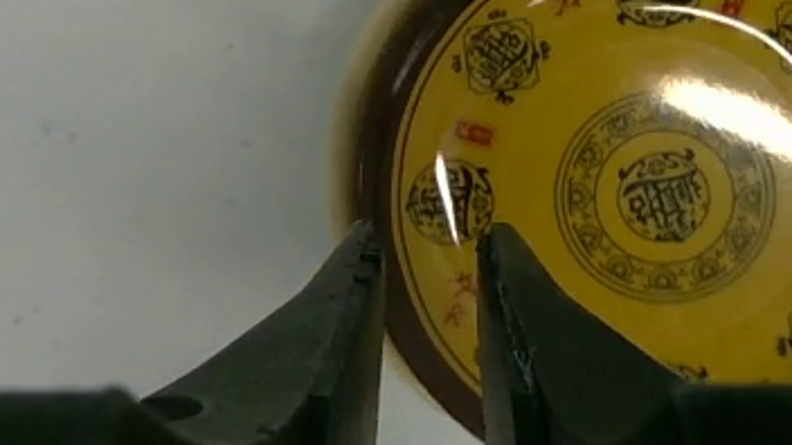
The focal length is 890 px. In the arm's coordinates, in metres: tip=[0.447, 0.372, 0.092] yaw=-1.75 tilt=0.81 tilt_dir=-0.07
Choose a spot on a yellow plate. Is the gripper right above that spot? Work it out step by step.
Yellow plate: at (676, 79)
Where the gripper would land: (463, 181)
Gap right in the picture: about 0.053 m
Gap up in the picture: about 0.026 m
Picture right, in the arm's axes = (cos(yaw), sin(yaw)) = (cos(-1.75), sin(-1.75)) = (-0.178, -0.984)
Picture up, in the arm's axes = (-sin(yaw), cos(yaw)) = (0.984, -0.178)
Move = gap right * picture right + gap up * picture up = 0.053 * (-0.178, -0.984) + 0.026 * (0.984, -0.178) = (0.016, -0.057) m
Goal = tip + move = (0.447, 0.372) + (0.016, -0.057) = (0.463, 0.315) m
Length of the move = sqrt(0.016^2 + (-0.057)^2) = 0.059 m
Lined up (within 0.02 m)? 0.059 >= 0.02, so no
